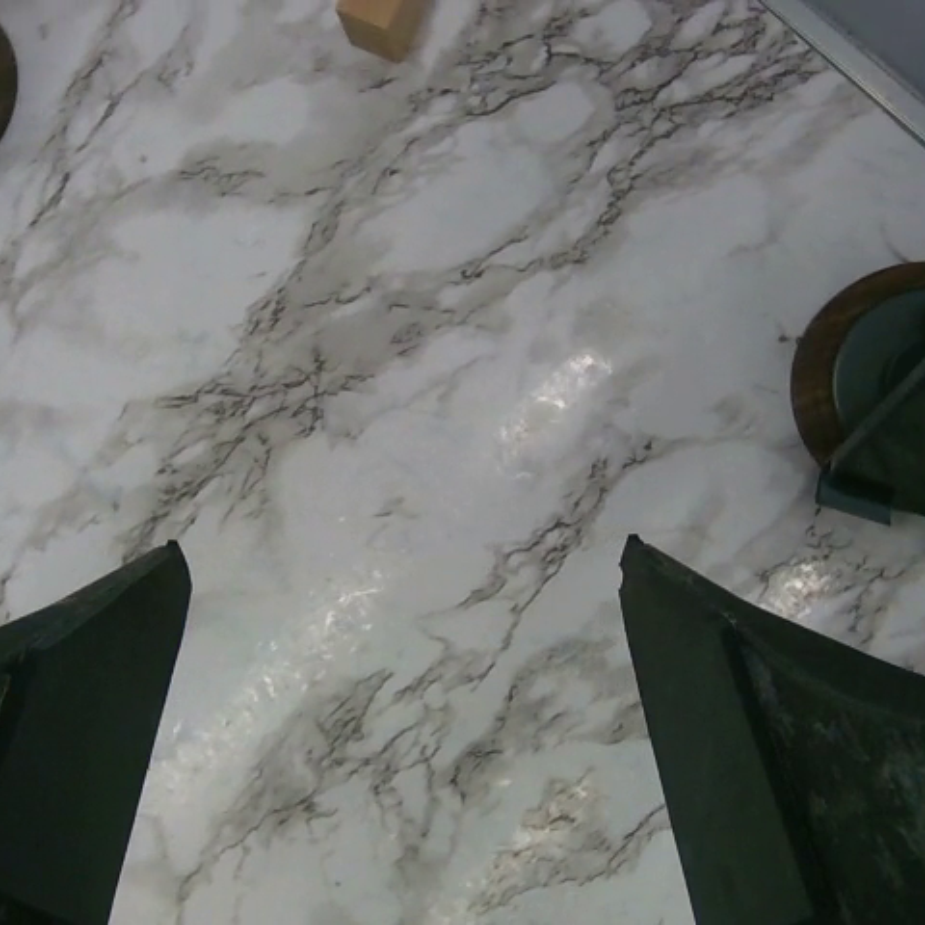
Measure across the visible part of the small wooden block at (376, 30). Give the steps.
True size ≈ 2.9 cm
Edge pixels: (345, 30), (415, 30)
Size in pixels = 415 - 345 = 70 px
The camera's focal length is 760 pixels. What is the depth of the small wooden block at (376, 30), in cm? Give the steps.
Depth = focal length * true size / size in pixels = 760 * 2.9 / 70 = 31.5 cm
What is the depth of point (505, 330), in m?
0.312
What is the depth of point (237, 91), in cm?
33.6
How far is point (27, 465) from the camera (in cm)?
34.5
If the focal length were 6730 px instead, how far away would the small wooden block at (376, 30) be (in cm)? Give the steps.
Depth = focal length * true size / size in pixels = 6730 * 2.9 / 70 = 278.8 cm
